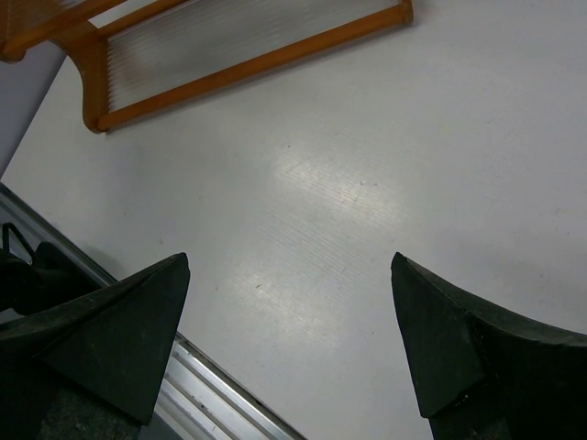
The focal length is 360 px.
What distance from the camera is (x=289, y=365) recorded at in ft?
1.344

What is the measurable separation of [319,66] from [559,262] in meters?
0.350

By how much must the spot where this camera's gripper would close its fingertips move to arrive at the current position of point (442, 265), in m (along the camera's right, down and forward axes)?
(0.153, 0.031, 0.225)

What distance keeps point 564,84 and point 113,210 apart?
59.7 cm

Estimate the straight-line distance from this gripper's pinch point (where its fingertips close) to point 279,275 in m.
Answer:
0.290

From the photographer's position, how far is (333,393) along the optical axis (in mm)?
388

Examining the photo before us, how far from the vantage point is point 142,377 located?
10.8 centimetres

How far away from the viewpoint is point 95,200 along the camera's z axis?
562mm

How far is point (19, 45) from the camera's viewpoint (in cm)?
43.5

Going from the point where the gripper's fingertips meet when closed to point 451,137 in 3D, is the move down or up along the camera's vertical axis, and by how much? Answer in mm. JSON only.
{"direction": "up", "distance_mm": 108}

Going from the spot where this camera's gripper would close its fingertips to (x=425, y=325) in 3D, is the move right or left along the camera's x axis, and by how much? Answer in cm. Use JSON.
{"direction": "right", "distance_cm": 4.2}

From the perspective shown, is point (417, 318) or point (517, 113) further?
point (517, 113)

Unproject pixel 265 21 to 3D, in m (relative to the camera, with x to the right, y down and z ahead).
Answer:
(-0.050, -0.280, 0.509)

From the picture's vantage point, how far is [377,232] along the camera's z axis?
1.323ft

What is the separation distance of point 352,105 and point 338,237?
16.3cm

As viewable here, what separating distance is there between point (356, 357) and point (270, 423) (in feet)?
0.417

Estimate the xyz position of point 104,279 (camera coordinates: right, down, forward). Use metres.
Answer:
(-0.287, 0.089, 0.522)

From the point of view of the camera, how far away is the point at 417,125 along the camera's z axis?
41.0cm

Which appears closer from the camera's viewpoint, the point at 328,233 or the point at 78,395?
the point at 78,395

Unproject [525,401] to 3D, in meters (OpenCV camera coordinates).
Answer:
(0.038, 0.031, 0.061)

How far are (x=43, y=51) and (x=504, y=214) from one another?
769mm

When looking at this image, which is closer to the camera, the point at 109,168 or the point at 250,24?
the point at 250,24

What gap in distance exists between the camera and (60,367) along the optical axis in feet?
0.236

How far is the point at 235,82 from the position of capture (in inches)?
20.05

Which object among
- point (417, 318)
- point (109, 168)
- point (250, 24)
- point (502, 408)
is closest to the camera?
point (502, 408)

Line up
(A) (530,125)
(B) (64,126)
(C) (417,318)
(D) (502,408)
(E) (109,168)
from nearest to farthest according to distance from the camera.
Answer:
1. (D) (502,408)
2. (C) (417,318)
3. (A) (530,125)
4. (E) (109,168)
5. (B) (64,126)

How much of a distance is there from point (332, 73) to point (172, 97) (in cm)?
23.0
